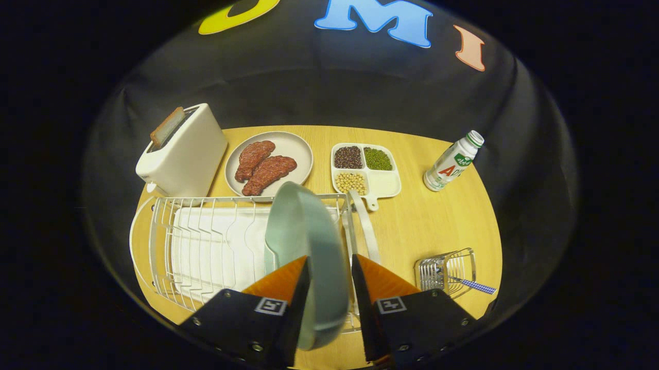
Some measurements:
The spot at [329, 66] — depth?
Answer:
13.4in
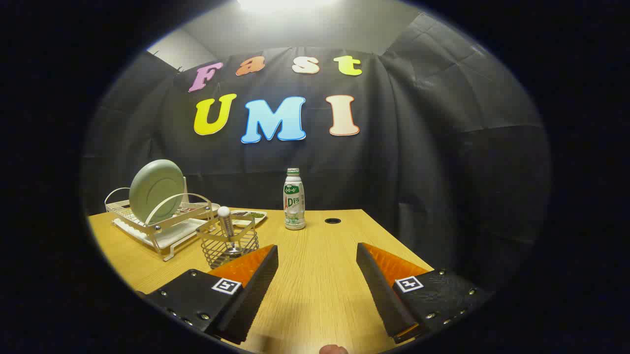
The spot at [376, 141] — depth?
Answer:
31.3in
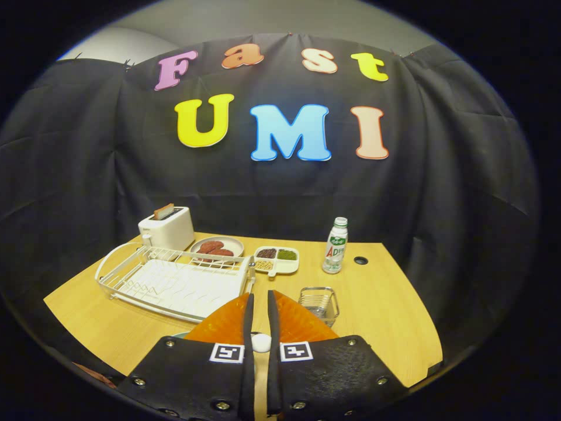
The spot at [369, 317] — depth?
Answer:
14.0in
